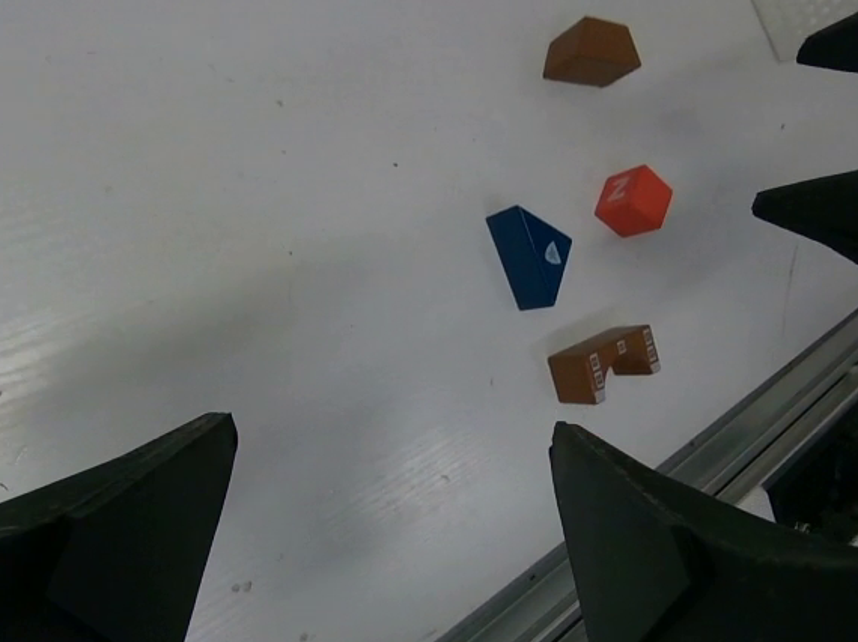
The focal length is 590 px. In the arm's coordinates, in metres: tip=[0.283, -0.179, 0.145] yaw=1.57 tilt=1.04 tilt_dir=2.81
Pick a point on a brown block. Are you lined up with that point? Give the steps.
Brown block: pixel (595, 53)
Spot straight below the gripper: (255, 420)
Gap right in the picture ~ 0.178 m
Gap up in the picture ~ 0.208 m
Picture right, in the arm's axes = (cos(yaw), sin(yaw)) = (cos(1.57), sin(1.57)) = (0.001, 1.000)
Picture up, in the arm's axes = (-sin(yaw), cos(yaw)) = (-1.000, 0.001)
Move = gap right * picture right + gap up * picture up = 0.178 * (0.001, 1.000) + 0.208 * (-1.000, 0.001) = (-0.208, 0.178) m
New position = tip + move = (0.283, -0.179) + (-0.208, 0.178) = (0.075, -0.001) m
Length of the move = sqrt((-0.208)**2 + 0.178**2) = 0.274 m
Lined up (within 0.02 m)? 0.274 >= 0.02, so no
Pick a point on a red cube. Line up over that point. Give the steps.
Red cube: pixel (634, 202)
Spot straight below the gripper: (255, 420)
Gap right in the picture ~ 0.212 m
Gap up in the picture ~ 0.128 m
Picture right, in the arm's axes = (cos(yaw), sin(yaw)) = (cos(1.57), sin(1.57)) = (0.001, 1.000)
Picture up, in the arm's axes = (-sin(yaw), cos(yaw)) = (-1.000, 0.001)
Move = gap right * picture right + gap up * picture up = 0.212 * (0.001, 1.000) + 0.128 * (-1.000, 0.001) = (-0.128, 0.212) m
New position = tip + move = (0.283, -0.179) + (-0.128, 0.212) = (0.155, 0.033) m
Length of the move = sqrt((-0.128)**2 + 0.212**2) = 0.248 m
Lined up before moving (within 0.02 m)? 0.248 >= 0.02, so no
